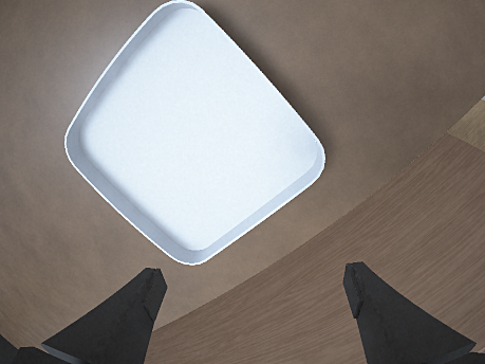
To center the gripper's aim on the tray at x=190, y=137, which vertical direction in the camera picture? Up.
Is the tray on the gripper's right or left side? Left.
Should the hand be moved left or right to match up with the spot at x=22, y=115? Left.
